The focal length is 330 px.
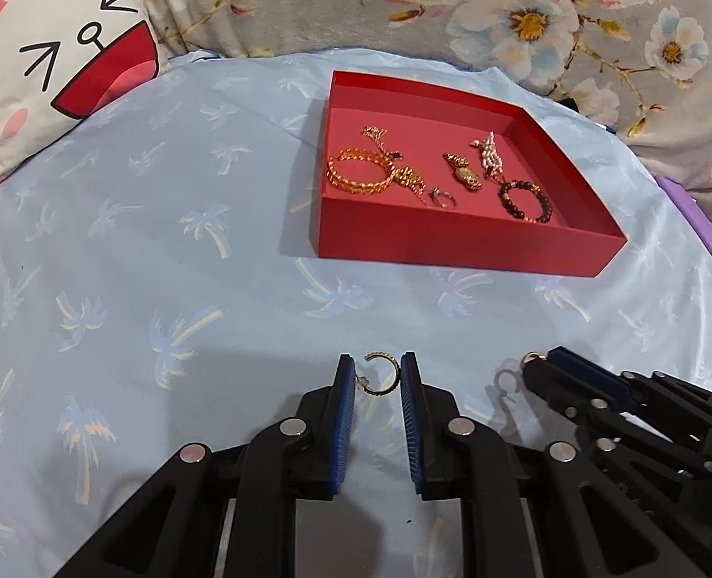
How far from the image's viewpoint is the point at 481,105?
0.340m

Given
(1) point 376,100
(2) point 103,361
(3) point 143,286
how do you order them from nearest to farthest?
(2) point 103,361
(3) point 143,286
(1) point 376,100

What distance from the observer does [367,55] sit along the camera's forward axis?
43.0cm

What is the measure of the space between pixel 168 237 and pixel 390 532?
0.218 m

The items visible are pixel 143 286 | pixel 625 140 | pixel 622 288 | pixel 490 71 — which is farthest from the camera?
pixel 625 140

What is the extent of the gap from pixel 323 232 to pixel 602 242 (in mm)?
207

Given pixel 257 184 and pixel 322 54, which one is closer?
pixel 257 184

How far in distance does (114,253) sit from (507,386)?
10.52 inches

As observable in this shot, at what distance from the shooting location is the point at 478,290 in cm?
21.2

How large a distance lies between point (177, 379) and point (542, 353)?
21.4 cm

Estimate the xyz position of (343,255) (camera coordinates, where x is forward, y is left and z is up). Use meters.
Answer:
(0.208, 0.008, 0.021)

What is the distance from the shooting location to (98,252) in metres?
0.184

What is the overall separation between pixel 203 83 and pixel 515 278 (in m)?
0.419

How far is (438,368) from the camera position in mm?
174

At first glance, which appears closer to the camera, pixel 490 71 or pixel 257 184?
pixel 257 184

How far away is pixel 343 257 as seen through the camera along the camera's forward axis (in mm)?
210

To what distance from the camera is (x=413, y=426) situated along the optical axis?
83 millimetres

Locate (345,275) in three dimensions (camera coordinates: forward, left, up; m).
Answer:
(0.204, 0.006, 0.008)

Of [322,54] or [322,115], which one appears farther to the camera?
[322,54]

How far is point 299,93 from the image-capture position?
34.5 cm

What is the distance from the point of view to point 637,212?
0.342 m

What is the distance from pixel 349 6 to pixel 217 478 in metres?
0.558

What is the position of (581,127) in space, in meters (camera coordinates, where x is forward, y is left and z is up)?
(0.402, -0.364, 0.261)
